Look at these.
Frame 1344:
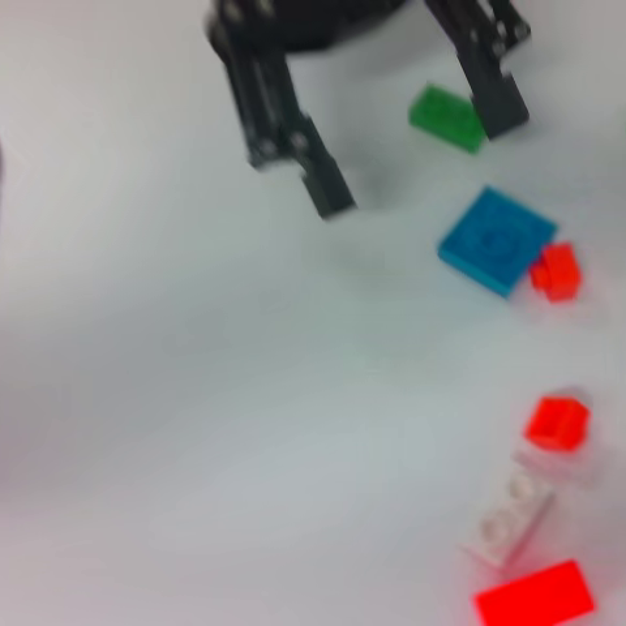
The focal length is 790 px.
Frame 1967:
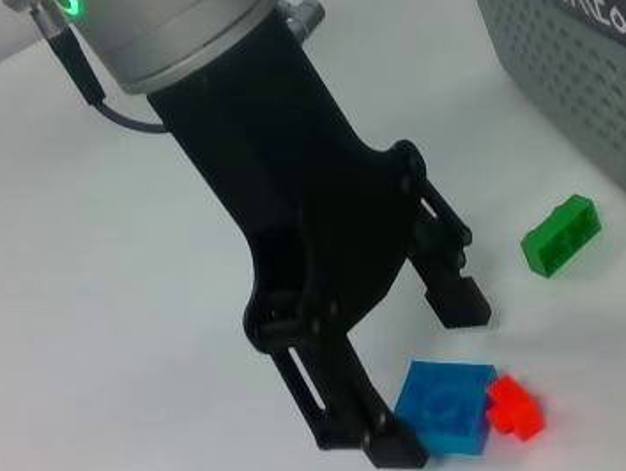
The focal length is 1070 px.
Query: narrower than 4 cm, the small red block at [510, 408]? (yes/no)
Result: Yes.
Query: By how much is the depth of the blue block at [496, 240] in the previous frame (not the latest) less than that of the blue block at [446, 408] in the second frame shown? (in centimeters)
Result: 8.3
